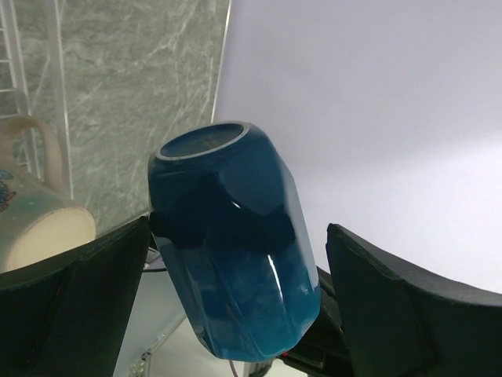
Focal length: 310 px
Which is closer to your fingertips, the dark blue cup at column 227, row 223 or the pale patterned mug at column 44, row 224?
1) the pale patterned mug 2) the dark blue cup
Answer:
2
